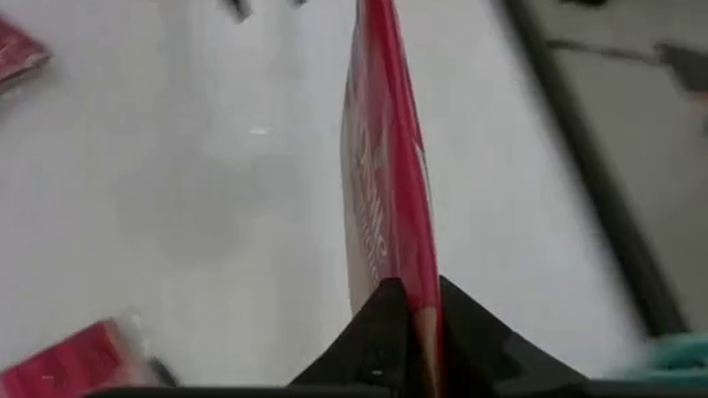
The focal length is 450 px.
Operator: Out of the surface at column 594, row 369 and the surface at column 486, row 346, which one is the farther away?
Robot: the surface at column 594, row 369
Operator: How far from the camera would you say the surface at column 652, row 43 is?
Robot: 90.0 inches
Operator: Give me the depth of the surface at column 561, row 199.
Robot: 13.8 inches
Operator: distance camera the surface at column 559, row 98
Robot: 15.8 inches
Operator: What's the camera's distance to the surface at column 213, row 0?
Robot: 14.6 inches
Operator: Find the real distance, not the image one, between the surface at column 430, row 111 and the surface at column 561, row 199.
Robot: 5.0 inches
Operator: At what distance from the camera does the surface at column 430, row 111 appear?
Robot: 14.4 inches
